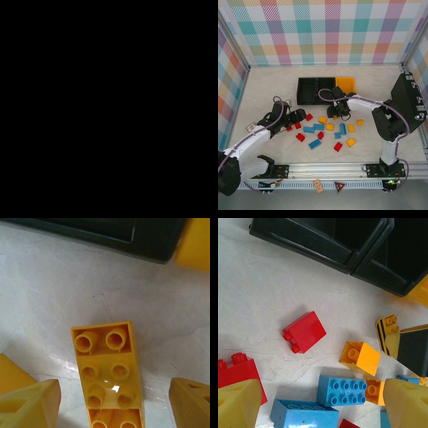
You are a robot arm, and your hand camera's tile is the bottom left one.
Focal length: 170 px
Q1. The long yellow brick at 104,362 to point 87,296, how far?
A1. roughly 4.1 cm

Q2. Less than 20 cm between the lens and the long yellow brick at 104,362? Yes or no?
A2. yes

Q3. From this vantage point, how far off is point 101,397?
A3. roughly 8.9 cm

Q4. How far from the camera would you say point 51,412 is?
A4. roughly 8.2 cm

Q5. So how far away from us is point 208,386 in this picture?
A5. roughly 7.6 cm

